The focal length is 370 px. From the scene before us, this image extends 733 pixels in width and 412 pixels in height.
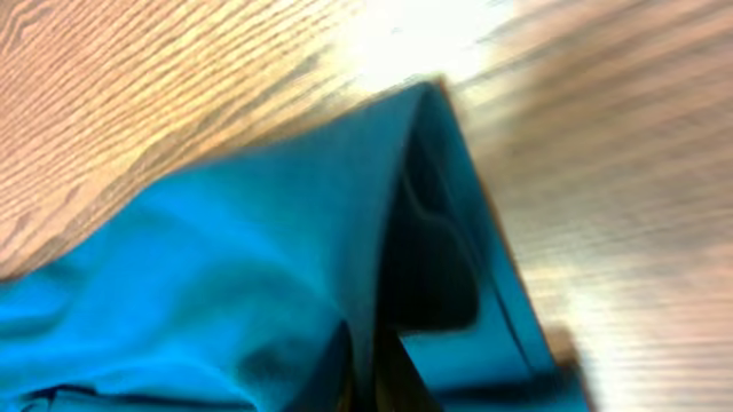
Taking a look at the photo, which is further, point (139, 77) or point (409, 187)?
point (139, 77)

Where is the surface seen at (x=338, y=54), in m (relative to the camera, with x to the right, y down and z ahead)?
(-0.010, -0.061, 0.149)

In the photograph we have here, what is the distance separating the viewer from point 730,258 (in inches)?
5.20

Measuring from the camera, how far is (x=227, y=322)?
219 millimetres

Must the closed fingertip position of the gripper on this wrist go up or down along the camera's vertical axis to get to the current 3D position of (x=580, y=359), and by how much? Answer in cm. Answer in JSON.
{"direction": "down", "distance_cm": 3.6}

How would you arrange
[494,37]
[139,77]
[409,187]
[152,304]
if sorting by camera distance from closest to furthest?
[494,37] → [409,187] → [139,77] → [152,304]

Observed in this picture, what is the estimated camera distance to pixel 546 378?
0.576 ft

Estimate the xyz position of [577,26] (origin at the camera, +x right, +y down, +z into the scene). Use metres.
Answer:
(0.070, -0.058, 0.120)

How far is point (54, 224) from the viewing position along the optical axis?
26.3 cm

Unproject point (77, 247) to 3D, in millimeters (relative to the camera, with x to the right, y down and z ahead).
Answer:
(-200, 30, 257)

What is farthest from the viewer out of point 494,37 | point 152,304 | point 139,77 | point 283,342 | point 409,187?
point 152,304

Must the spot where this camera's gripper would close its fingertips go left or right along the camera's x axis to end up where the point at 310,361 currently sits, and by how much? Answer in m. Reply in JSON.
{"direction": "left", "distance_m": 0.030}

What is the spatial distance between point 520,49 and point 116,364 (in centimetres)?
32.7

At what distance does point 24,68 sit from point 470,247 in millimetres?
263

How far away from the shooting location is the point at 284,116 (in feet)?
0.552

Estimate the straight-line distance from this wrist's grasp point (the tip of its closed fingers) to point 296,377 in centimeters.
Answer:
14.7

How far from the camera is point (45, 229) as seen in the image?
0.269 meters

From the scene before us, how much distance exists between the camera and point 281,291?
0.663 feet

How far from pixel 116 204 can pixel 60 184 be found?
0.048 metres

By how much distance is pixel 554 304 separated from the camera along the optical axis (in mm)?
162

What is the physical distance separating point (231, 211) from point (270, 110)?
5.4 cm

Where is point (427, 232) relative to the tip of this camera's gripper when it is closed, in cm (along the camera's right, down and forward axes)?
(2.8, -2.2, 6.8)

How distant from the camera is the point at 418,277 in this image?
0.172 meters

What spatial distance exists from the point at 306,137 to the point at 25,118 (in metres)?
0.195

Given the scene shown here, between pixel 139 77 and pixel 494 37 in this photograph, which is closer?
pixel 494 37

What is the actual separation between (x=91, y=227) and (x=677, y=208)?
32.0 cm

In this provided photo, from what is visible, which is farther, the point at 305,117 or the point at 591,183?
the point at 305,117
